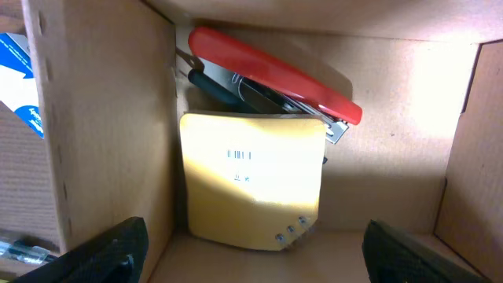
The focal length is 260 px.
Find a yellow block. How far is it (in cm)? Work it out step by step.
Pixel: (254, 156)
Edge pixels: (186, 181), (320, 184)
Apparent span = √((320 − 186)² + (184 − 181)²) = 134 px
True span ≈ 7.7 cm
Distance from the camera = focal length × true span / apparent span = 260 × 7.7 / 134 = 14.9 cm
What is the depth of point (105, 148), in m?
0.086
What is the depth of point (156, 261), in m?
0.137
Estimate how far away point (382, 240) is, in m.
0.082
